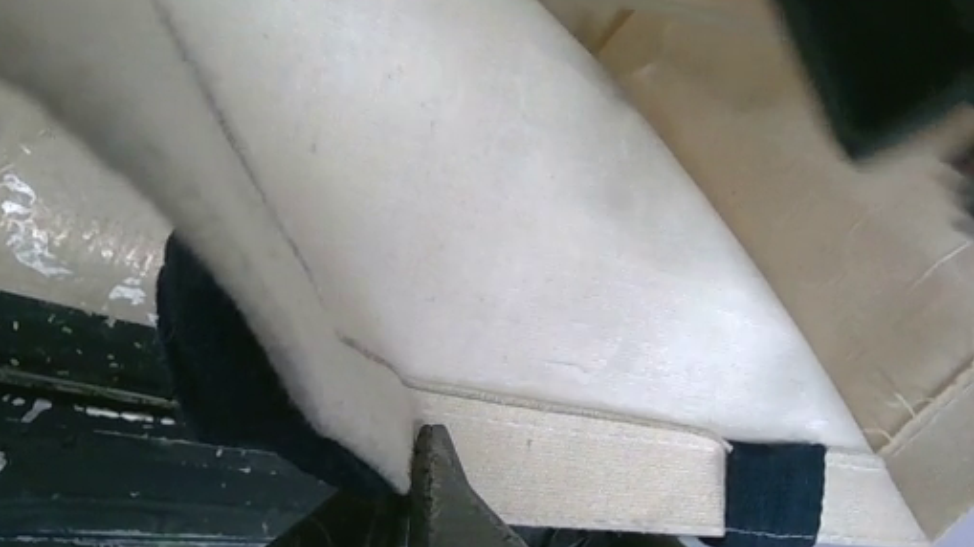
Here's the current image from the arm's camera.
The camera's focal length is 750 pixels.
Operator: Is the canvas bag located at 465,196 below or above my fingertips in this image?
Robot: Above
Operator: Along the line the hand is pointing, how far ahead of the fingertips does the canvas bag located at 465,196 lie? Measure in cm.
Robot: 6.2 centimetres
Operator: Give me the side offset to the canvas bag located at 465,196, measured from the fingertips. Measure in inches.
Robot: Right: 0.4 inches
